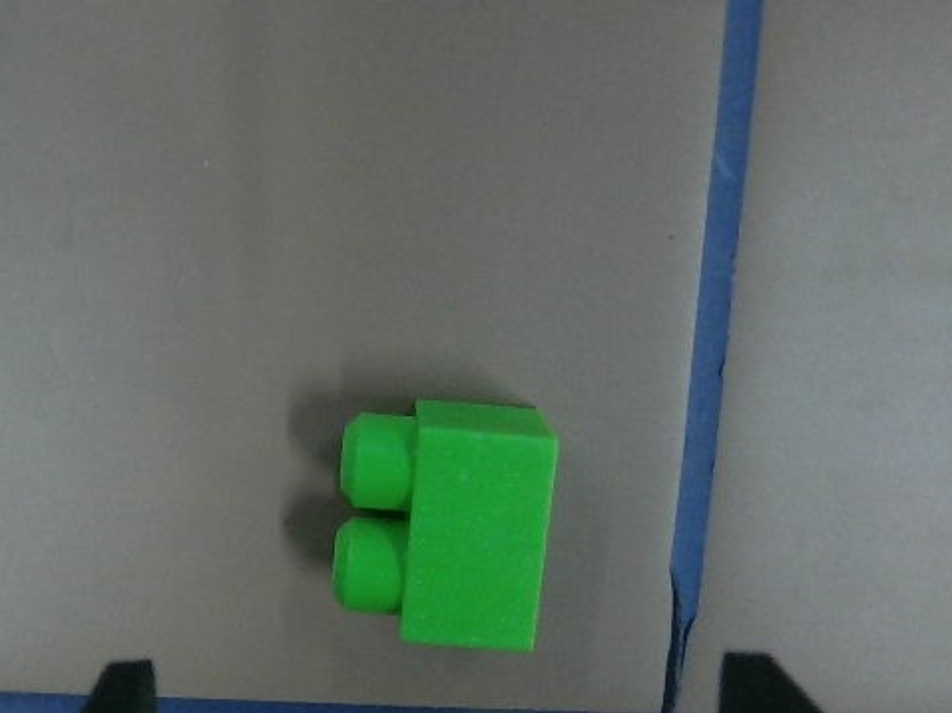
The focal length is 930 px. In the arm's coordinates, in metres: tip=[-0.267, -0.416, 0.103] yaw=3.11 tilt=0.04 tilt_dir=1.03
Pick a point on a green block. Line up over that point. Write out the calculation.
Green block: at (455, 526)
Where the gripper would land: (416, 509)
Error right in the image ~ 0.011 m
Error up in the image ~ -0.005 m
Image right, in the arm's axes = (cos(yaw), sin(yaw)) = (cos(3.11), sin(3.11)) = (-1.000, 0.032)
Image up, in the arm's axes = (-sin(yaw), cos(yaw)) = (-0.032, -1.000)
Move = error right * image right + error up * image up = 0.011 * (-1.000, 0.032) + (-0.005) * (-0.032, -1.000) = (-0.011, 0.005) m
Goal = tip + move = (-0.267, -0.416) + (-0.011, 0.005) = (-0.278, -0.411) m
Length of the move = sqrt((-0.011)**2 + 0.005**2) = 0.012 m
Lined up to begin with (within 0.02 m)? 0.012 < 0.02, so yes
